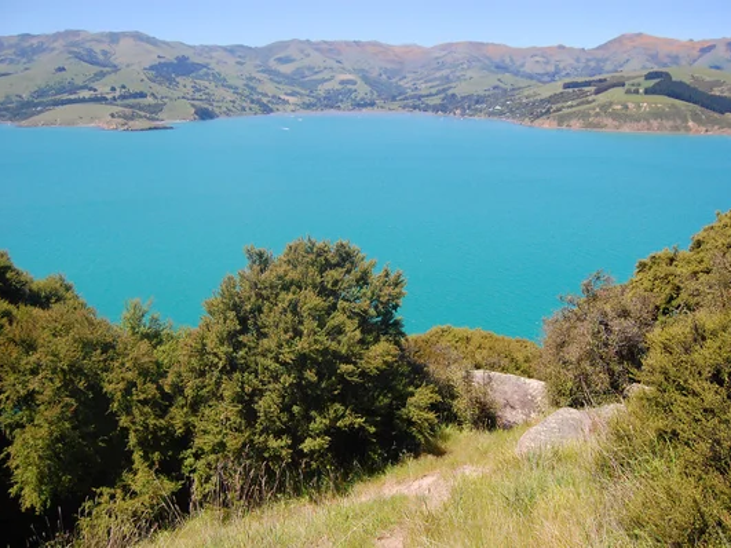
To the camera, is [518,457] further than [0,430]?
No

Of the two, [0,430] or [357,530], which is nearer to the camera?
[357,530]

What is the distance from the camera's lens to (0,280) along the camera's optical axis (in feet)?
78.7

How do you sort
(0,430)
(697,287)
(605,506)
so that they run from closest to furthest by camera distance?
(605,506), (0,430), (697,287)

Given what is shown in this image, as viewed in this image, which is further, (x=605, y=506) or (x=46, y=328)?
(x=46, y=328)

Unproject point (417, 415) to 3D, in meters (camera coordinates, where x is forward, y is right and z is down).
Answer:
(16.92, 1.89, 5.10)

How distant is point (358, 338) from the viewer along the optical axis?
56.6ft

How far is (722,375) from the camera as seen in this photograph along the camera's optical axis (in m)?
6.21

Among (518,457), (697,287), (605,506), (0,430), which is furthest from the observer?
(697,287)

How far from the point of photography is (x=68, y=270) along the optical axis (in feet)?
193

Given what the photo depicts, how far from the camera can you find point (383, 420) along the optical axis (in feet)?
58.5

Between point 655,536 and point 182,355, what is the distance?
51.6 feet

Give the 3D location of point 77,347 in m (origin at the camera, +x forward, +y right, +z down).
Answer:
(16.69, -10.01, 2.57)

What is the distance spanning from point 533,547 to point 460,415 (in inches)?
578

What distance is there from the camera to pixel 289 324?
16778 millimetres

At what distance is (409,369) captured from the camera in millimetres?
19591

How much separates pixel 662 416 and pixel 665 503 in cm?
179

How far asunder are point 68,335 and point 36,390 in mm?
2172

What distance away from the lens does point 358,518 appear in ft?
24.4

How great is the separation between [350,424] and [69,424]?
8.94 metres

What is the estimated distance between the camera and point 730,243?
25399mm

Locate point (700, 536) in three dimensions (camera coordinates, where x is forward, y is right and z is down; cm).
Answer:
(476, 346, 271)

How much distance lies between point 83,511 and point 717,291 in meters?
23.7
